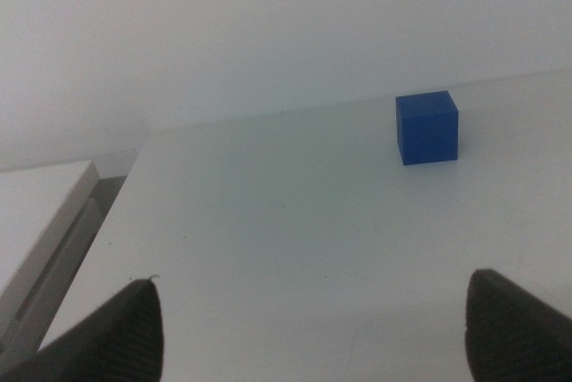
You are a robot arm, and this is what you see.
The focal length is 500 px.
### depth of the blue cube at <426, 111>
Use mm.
446 mm

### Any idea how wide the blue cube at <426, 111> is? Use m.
0.051 m

